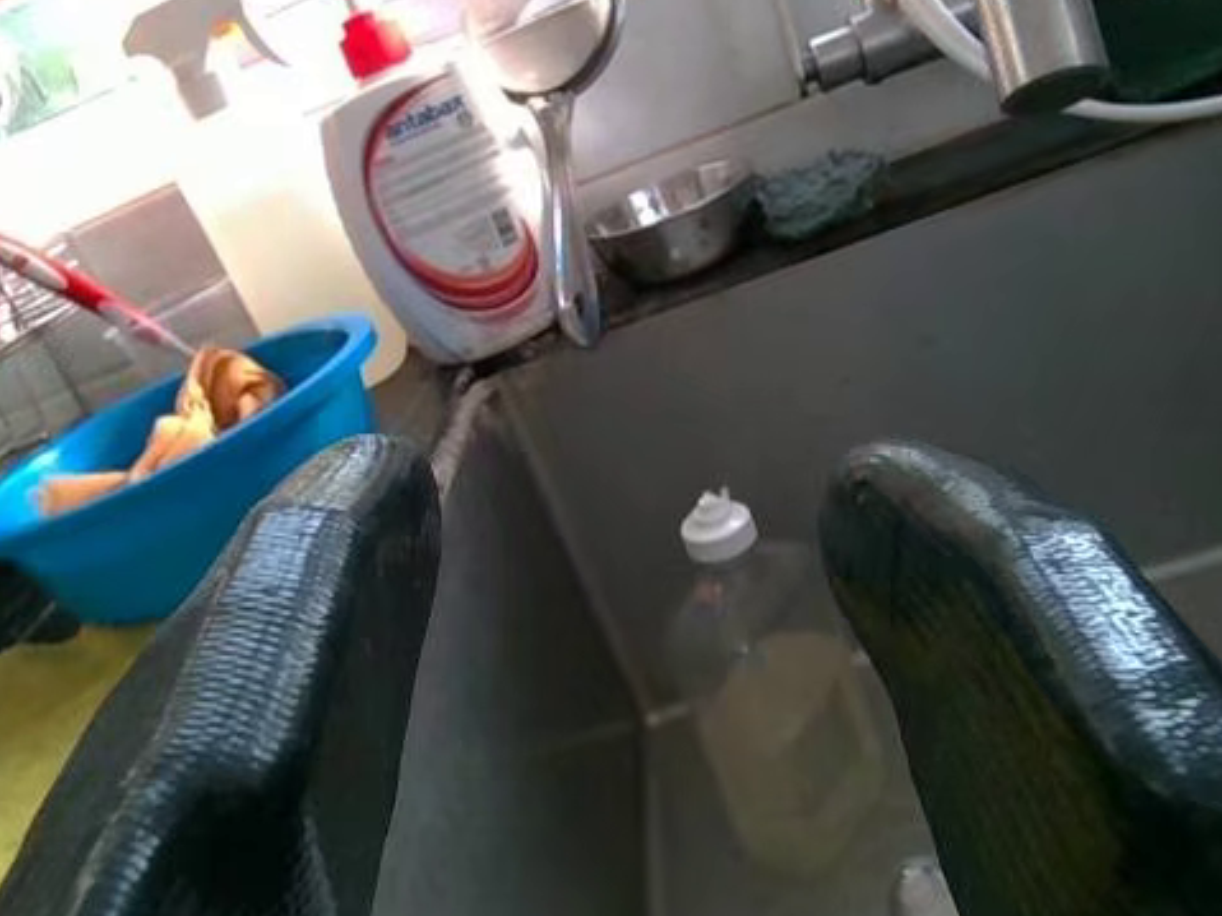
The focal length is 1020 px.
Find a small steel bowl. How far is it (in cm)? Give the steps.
Position in the image: (674, 228)
Endpoints: (604, 257), (750, 198)
Size in the image = √((750 − 604)² + (257 − 198)²) = 157 px
Actual size ≈ 7.3 cm
Depth = focal length × actual size ÷ size in the image = 1020 × 7.3 ÷ 157 = 47.4 cm
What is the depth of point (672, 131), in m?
0.50
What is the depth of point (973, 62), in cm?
41.1
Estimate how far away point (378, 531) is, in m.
0.08
